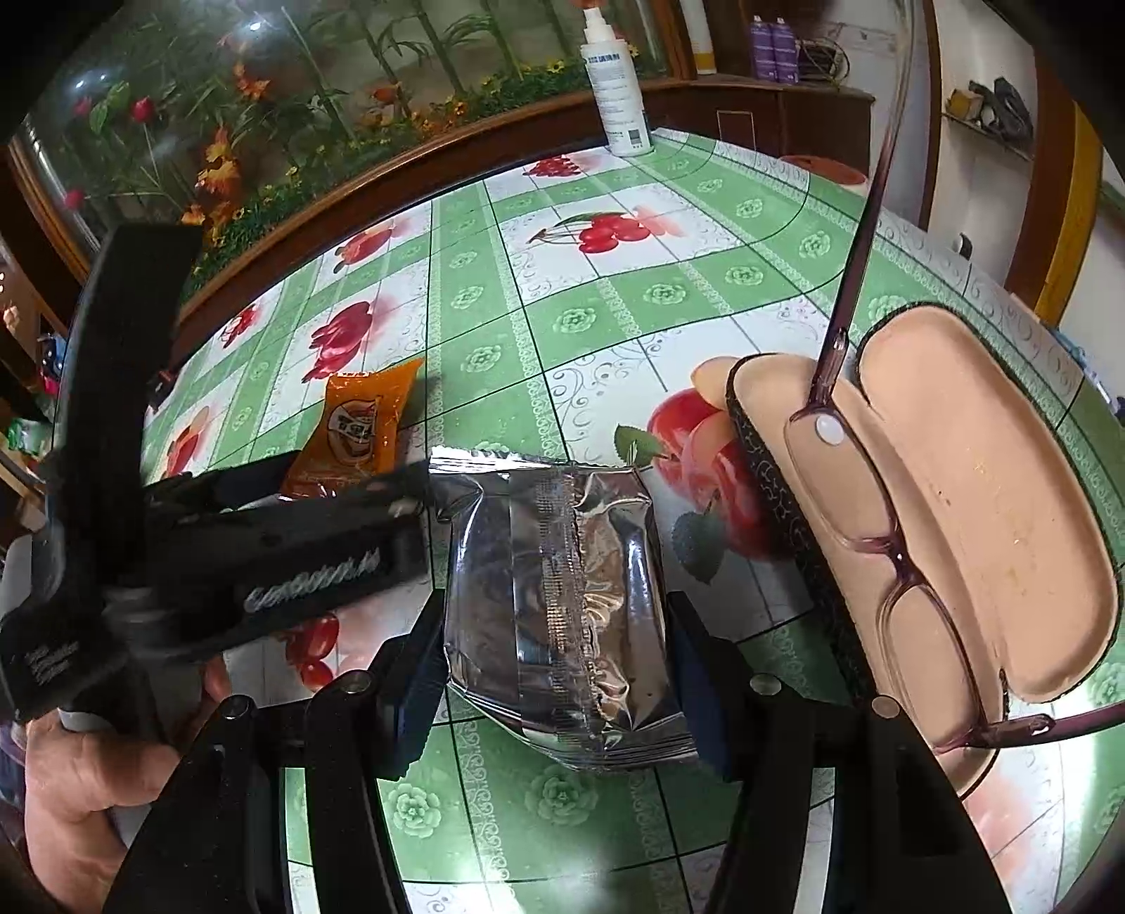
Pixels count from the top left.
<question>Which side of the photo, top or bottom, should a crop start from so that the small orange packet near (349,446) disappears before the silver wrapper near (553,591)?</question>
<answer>top</answer>
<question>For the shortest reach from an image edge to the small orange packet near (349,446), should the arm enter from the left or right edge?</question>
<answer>left</answer>
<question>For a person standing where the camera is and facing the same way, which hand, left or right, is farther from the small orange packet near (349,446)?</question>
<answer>right</answer>
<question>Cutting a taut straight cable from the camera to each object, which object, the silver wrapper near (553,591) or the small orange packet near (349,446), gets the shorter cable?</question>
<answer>the silver wrapper</answer>
